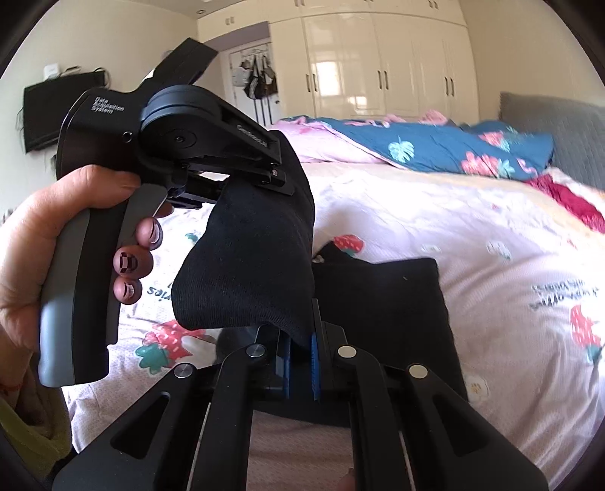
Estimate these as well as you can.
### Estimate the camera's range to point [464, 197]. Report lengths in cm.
Estimated at 48.8 cm.

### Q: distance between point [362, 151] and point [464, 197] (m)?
It's about 0.597 m.

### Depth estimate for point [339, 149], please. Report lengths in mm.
Around 1031 mm.

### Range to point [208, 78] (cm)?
Approximately 237.2 cm.

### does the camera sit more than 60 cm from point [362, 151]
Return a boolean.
True

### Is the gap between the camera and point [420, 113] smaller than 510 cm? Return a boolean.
True

